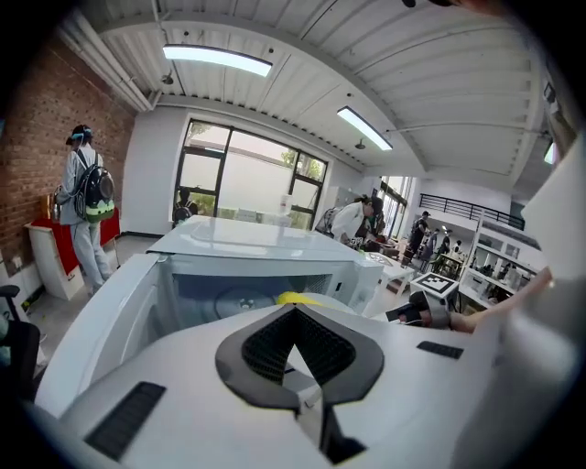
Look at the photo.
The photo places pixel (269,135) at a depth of 2.7m.
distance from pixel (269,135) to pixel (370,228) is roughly 3.9m
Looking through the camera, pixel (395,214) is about 5.1m away.
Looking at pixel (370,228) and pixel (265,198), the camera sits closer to pixel (265,198).
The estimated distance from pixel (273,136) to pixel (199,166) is 1.8m.
